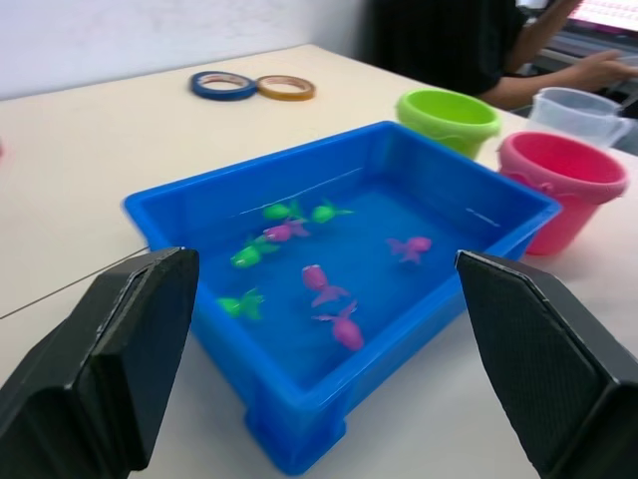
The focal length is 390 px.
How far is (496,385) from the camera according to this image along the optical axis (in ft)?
0.264

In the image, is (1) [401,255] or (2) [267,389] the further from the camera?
(1) [401,255]

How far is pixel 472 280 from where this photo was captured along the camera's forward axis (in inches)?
3.62

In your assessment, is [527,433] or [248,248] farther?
[248,248]

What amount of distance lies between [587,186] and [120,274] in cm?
39.0

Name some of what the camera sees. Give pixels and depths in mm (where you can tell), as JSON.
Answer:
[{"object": "cup", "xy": [580, 111]}, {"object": "pink bucket", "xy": [562, 186], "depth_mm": 347}]

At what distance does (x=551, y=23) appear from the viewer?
0.973 meters

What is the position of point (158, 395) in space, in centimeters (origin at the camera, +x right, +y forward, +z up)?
(-2.9, 7.1, -2.8)

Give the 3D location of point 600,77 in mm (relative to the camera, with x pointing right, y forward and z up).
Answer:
(693, 955, 399)

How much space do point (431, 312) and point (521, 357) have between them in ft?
0.481

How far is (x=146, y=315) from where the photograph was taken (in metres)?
0.065

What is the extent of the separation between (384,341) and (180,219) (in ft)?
0.594

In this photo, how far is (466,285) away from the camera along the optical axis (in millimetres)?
95

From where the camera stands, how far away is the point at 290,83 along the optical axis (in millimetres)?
735

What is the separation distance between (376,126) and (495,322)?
1.185ft

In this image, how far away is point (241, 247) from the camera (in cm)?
32.4

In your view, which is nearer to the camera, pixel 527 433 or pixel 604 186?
pixel 527 433

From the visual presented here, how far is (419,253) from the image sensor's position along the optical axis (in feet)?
1.162
